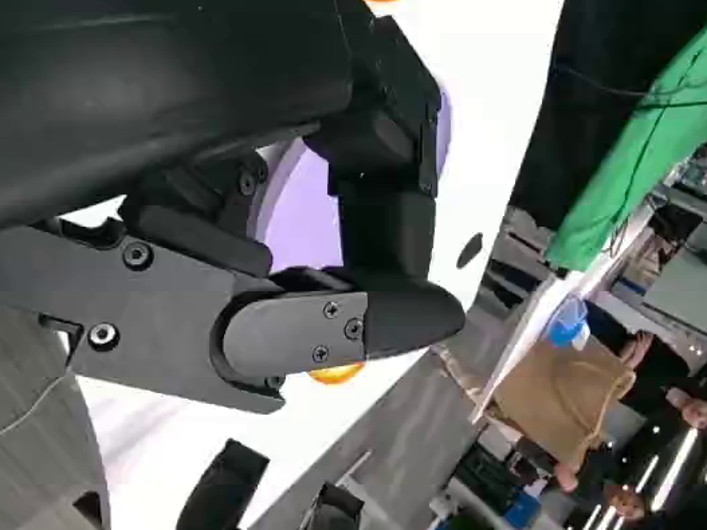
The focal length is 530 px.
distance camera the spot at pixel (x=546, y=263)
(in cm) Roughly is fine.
Close to 104 centimeters.
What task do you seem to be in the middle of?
Handling items on a table
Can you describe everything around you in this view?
My dark gripper fills much of the view, over a white table. Beyond the table is a grey floor, and a cluttered room with people and bright ceiling lights appears tilted on the right.
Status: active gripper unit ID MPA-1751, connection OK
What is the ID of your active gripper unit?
My active gripper unit's ID is MPA-1751.
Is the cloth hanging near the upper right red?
No, it's green.
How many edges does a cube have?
Twelve edges
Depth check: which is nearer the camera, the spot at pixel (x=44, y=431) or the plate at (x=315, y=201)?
The plate at (x=315, y=201) is closer.
